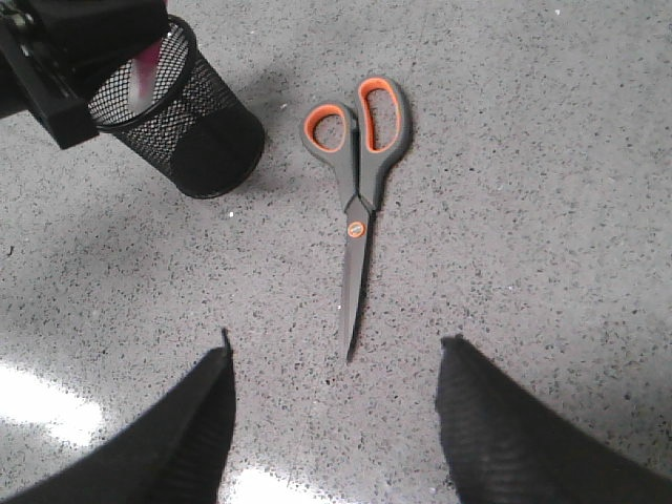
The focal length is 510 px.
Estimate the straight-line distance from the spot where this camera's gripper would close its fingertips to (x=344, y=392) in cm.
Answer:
18.1

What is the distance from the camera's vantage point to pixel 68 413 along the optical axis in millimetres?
352

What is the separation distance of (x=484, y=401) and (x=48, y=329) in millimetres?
392

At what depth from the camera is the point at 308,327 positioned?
31.5 centimetres

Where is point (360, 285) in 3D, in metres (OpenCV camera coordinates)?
(0.012, 0.026, 0.307)

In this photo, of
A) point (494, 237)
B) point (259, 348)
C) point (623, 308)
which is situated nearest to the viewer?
point (623, 308)

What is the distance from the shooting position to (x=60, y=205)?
44.5 cm

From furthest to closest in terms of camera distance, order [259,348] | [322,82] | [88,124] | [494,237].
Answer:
[322,82] → [259,348] → [494,237] → [88,124]

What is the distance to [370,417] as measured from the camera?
279 mm

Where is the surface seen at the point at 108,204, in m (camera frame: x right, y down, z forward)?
(-0.190, -0.030, 0.425)

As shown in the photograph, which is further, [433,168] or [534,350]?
[433,168]

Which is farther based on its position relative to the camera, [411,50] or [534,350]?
[411,50]

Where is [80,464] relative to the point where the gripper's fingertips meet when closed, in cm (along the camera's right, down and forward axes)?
(-3.6, -0.1, -4.6)

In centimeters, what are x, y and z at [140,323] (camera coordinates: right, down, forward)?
(-14.0, 5.8, 36.2)

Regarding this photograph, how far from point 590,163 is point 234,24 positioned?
0.329 m

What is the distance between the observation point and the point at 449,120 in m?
0.341

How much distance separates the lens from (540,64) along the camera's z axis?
0.334 meters

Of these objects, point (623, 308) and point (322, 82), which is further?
point (322, 82)

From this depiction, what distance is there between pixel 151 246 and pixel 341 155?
0.161m

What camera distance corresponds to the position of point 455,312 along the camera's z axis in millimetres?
287

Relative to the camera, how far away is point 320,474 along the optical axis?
0.276 m

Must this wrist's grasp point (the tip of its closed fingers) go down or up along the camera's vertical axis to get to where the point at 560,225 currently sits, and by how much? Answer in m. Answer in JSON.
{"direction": "up", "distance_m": 0.041}

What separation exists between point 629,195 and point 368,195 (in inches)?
5.75

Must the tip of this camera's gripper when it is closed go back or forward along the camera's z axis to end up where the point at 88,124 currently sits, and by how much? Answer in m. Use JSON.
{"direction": "forward", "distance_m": 0.098}

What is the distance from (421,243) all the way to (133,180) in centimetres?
25.3

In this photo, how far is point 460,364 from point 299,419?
213 mm

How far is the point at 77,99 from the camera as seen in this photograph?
21.1 centimetres
